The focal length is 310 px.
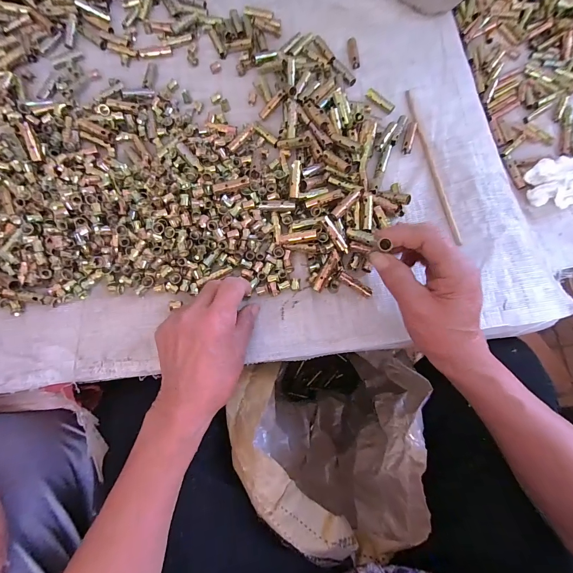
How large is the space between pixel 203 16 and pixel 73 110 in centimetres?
22.2

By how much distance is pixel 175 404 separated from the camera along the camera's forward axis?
0.250 metres

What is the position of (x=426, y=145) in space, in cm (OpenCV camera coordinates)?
(17.5, -17.6, 38.7)

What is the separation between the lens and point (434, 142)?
38.6 cm

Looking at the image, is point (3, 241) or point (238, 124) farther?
point (238, 124)

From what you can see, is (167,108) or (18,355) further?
(167,108)

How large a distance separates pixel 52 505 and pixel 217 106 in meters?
0.485

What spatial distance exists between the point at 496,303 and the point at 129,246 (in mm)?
395

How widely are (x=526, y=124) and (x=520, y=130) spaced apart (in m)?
0.011

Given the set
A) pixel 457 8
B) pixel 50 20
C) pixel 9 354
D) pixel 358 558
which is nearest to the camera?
pixel 9 354

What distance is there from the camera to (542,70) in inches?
16.79

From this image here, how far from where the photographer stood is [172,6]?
0.435 metres

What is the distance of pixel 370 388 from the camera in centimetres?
49.5

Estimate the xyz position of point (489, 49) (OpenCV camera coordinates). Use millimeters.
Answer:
(288, -336, 439)

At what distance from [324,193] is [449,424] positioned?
35.8cm

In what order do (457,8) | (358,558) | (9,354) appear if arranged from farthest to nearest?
(457,8) > (358,558) > (9,354)

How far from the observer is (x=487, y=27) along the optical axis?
1.478 ft

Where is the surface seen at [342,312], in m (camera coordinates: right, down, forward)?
(0.060, 0.028, 0.331)

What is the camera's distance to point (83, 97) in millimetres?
395

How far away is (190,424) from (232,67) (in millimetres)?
437

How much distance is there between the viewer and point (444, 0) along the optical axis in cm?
43.0

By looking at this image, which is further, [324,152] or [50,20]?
[50,20]

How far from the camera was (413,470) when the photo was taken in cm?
33.7
